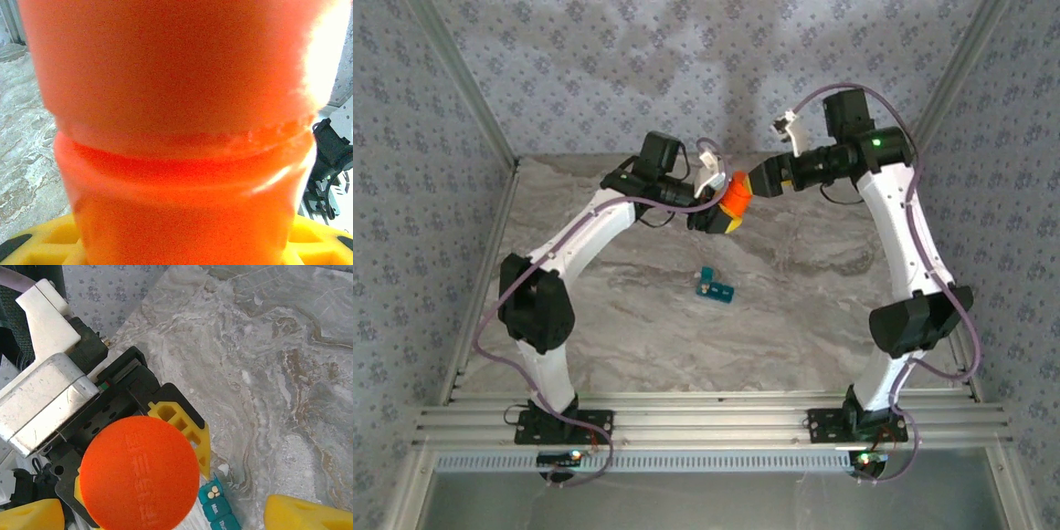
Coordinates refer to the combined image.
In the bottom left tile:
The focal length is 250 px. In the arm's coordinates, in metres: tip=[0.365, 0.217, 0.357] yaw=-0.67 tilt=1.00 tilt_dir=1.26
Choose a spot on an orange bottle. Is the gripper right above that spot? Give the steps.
Orange bottle: pixel (140, 478)
Where the gripper would land: (164, 509)
Error right in the image ≈ -0.007 m
Error up in the image ≈ 0.012 m
Image right, in the arm's axes = (cos(yaw), sin(yaw)) = (cos(-0.67), sin(-0.67)) = (0.784, -0.621)
Image up, in the arm's axes = (-sin(yaw), cos(yaw)) = (0.621, 0.784)
Move = error right * image right + error up * image up = -0.007 * (0.784, -0.621) + 0.012 * (0.621, 0.784) = (0.002, 0.014) m
New position = tip + move = (0.365, 0.217) + (0.002, 0.014) = (0.367, 0.231) m
Distance to move = sqrt(0.002^2 + 0.014^2) = 0.014 m
Lined up (within 0.02 m)? 0.014 < 0.02, so yes
